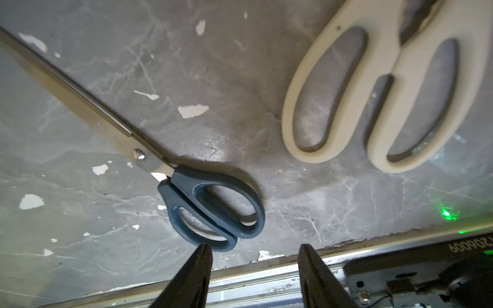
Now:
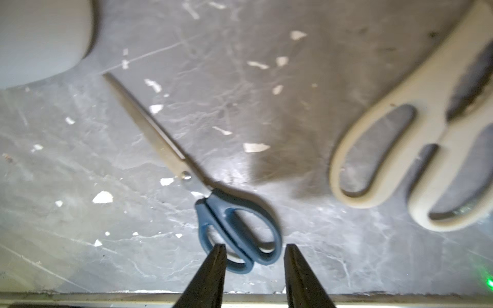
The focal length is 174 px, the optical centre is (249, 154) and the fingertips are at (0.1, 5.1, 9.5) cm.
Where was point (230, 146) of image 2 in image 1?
[163, 113]
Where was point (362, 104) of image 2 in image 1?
[306, 36]
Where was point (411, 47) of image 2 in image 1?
out of view
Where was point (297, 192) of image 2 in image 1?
[252, 156]
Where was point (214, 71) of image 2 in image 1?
[110, 11]
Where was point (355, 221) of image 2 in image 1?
[317, 177]
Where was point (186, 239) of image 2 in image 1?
[145, 229]
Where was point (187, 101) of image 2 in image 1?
[89, 60]
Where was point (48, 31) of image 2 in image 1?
out of view
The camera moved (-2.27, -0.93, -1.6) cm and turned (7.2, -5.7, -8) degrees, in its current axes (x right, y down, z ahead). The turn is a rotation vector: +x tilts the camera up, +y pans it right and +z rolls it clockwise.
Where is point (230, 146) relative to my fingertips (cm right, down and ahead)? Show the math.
Match in image 1: (163, 113)
Lens distortion: small
Without the rotation = (163, 113) rotated by (-7.2, 5.7, 8) degrees = (190, 127)
Shift in x = 190 - 230 = -40 px
Pixels from centre = 190 - 249 = -59 px
Depth = (focal length × move right - pixels from centre × move ahead) / shift = (174 × (-2.27) - (-59) × (-1.6)) / (-40) = (-394.98 - 94.4) / (-40) = -489.38 / (-40) = 12.2 cm
Right of the camera = (x - centre x) × depth / focal length = (230 - 249) × 12.2 / 174 = -1.3 cm
Down from the camera = (y - centre y) × depth / focal length = (146 - 154) × 12.2 / 174 = -0.6 cm
From the fingertips = (right, down, depth) - fingertips = (-1.3, -0.6, 12.2) - (0.1, 5.1, 9.5) = (-1.4, -5.7, 2.7) cm
Between the fingers? no
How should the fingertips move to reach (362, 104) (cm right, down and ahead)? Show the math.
Match in image 1: (306, 36)
Lens distortion: small
Without the rotation = (306, 36) rotated by (-7.2, 5.7, 8) degrees = (335, 71)
Shift in y = 71 - 104 = -33 px
Pixels from centre = 71 - 154 = -83 px
Depth = (focal length × move down - pixels from centre × move ahead) / shift = (174 × (-0.93) - (-83) × (-1.6)) / (-33) = (-161.82 - 132.8) / (-33) = -294.62 / (-33) = 8.9 cm
Right of the camera ≈ 5.8 cm
Down from the camera ≈ -2.4 cm
From the fingertips = (right, down, depth) - fingertips = (5.8, -2.4, 8.9) - (0.1, 5.1, 9.5) = (5.7, -7.5, -0.6) cm
Between the fingers? no
